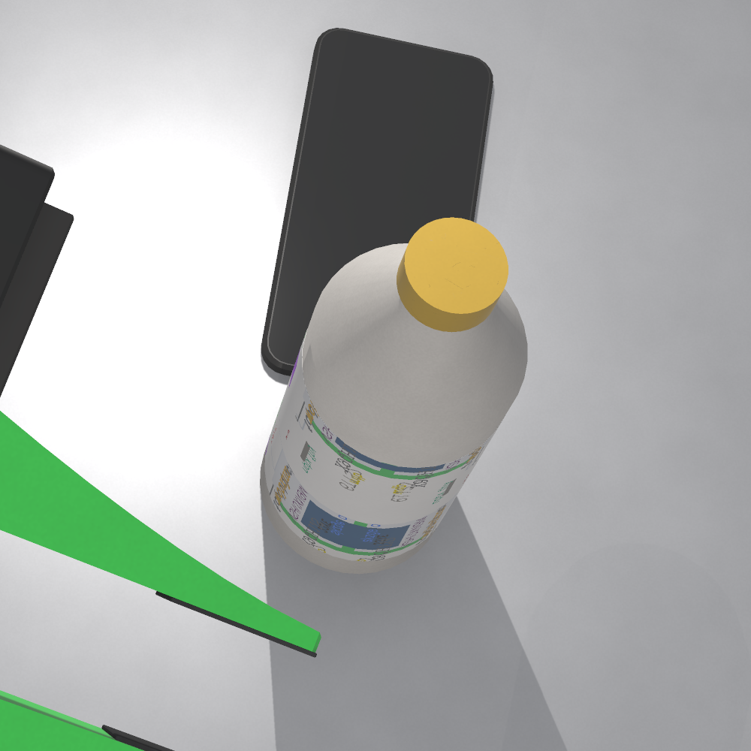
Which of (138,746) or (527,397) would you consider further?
(527,397)

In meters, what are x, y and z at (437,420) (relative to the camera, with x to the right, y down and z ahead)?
(0.018, 0.014, 0.662)

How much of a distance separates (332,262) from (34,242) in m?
0.468

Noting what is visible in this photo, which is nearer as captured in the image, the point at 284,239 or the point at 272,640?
the point at 272,640

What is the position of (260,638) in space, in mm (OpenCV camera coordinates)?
(-40, 91, 771)

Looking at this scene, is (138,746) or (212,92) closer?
(138,746)

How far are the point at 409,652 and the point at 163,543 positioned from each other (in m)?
0.420

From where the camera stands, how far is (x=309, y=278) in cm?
81.7

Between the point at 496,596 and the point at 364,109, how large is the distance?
0.195 m

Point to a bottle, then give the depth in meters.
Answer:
(393, 397), 0.658 meters

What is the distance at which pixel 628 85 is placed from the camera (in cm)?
88.2

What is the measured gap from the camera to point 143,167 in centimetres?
83.2

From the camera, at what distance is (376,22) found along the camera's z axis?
0.873 meters

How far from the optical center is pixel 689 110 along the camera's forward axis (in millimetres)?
882

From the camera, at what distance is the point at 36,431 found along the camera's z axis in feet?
2.580

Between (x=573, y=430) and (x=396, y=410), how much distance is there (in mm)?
175

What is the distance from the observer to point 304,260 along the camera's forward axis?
0.820 meters

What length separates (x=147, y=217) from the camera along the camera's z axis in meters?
0.825
